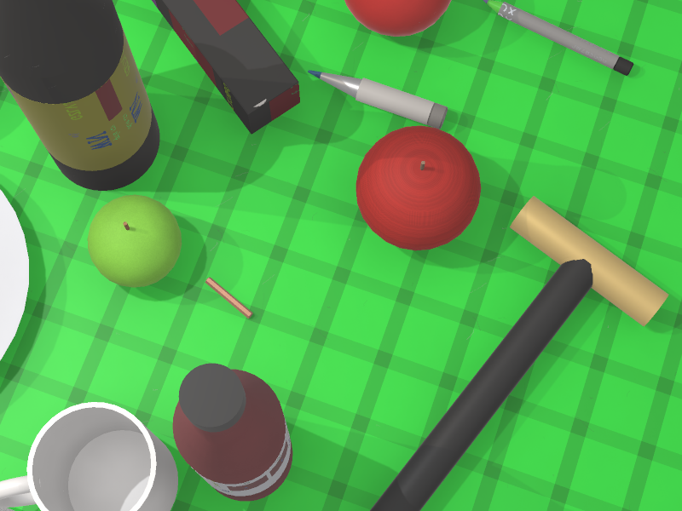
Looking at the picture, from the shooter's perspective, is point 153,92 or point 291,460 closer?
point 291,460

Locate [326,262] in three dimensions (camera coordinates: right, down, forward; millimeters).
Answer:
(-10, 5, 817)

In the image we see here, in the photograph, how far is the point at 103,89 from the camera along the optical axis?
2.279 ft

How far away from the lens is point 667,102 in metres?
0.851

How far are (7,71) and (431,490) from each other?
359 mm

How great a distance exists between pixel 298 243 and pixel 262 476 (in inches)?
7.87

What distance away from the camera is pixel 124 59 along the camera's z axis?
70.3cm

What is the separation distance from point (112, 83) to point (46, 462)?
227 millimetres

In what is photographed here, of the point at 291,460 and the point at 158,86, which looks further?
the point at 158,86

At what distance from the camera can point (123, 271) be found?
0.768 meters

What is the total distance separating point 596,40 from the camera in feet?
2.834

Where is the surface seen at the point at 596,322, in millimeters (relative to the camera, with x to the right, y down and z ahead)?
(171, 45, 806)

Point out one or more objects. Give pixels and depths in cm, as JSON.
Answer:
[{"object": "hammer", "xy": [523, 345], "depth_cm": 77.5}, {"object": "pen", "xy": [561, 37], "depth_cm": 85.4}]

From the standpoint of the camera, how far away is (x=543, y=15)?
869 mm

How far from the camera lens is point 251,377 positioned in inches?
25.40

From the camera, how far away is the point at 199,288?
31.94 inches

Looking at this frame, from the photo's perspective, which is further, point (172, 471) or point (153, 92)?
point (153, 92)

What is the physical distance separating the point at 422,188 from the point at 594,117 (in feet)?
0.550
